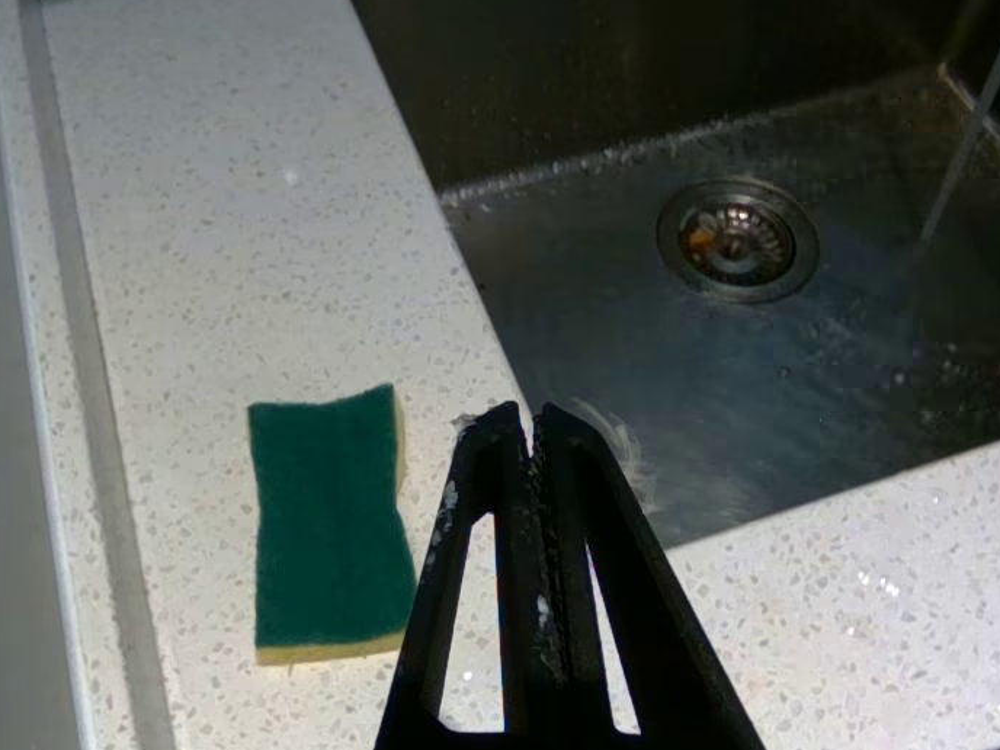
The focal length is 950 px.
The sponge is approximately 0.053 metres in width.
